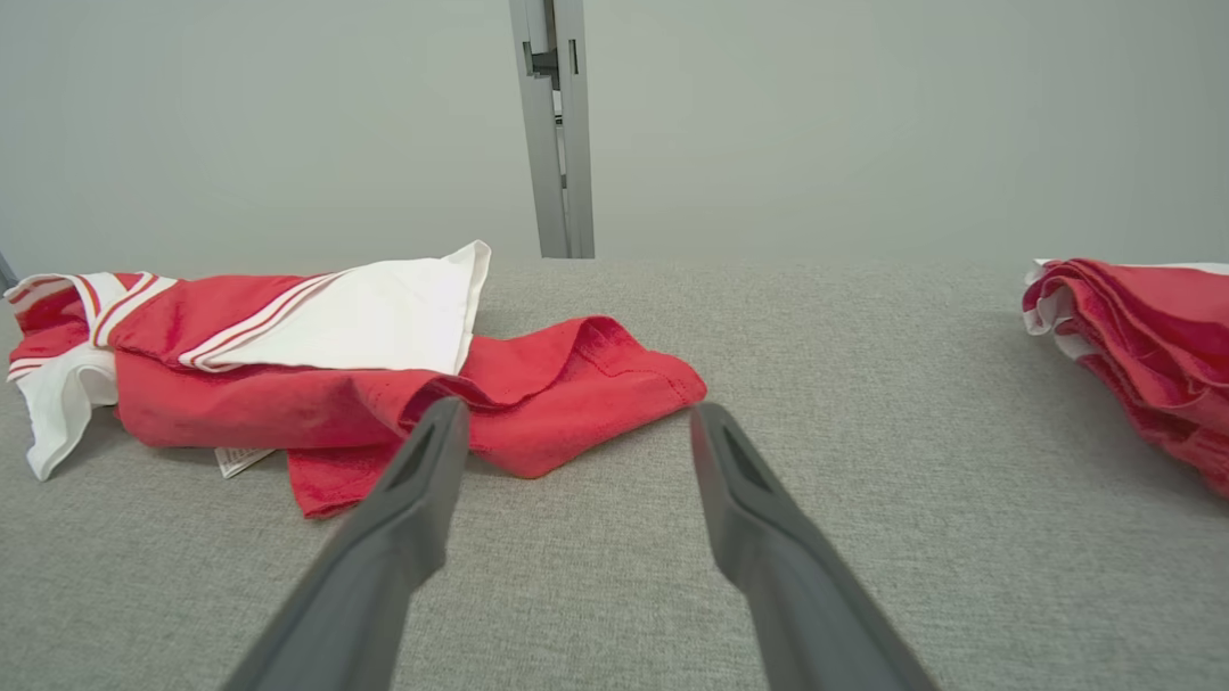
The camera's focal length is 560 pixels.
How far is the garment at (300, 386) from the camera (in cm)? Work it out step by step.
Actual span ≈ 33.4 cm
Edges: (29, 408), (675, 358)
Apparent span = √((675 − 29)² + (408 − 358)²) = 648 px
Distance from the camera = focal length × actual span / apparent span = 560 × 33.4 / 648 = 28.9 cm
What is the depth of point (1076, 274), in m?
0.26
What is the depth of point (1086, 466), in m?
0.22
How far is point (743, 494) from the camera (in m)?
0.08
